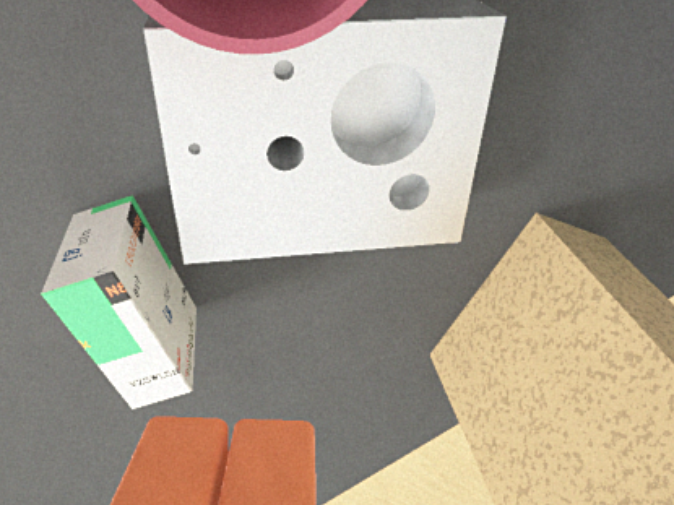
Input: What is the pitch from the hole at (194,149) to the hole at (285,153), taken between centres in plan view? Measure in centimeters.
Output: 3.8 cm
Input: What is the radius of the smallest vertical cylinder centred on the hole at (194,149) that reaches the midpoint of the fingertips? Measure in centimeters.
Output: 2.1 cm
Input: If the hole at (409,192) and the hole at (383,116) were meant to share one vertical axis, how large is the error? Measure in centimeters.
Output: 4.0 cm
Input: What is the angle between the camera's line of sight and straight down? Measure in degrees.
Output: 37°
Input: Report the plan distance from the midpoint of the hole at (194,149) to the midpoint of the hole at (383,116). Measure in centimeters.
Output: 7.9 cm
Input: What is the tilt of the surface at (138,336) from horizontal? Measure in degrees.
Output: 0°
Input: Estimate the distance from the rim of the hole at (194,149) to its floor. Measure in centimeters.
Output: 0.4 cm
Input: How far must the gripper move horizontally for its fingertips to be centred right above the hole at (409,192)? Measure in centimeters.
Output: 9.2 cm
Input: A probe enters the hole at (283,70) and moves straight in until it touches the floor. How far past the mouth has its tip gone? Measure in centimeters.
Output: 0.7 cm
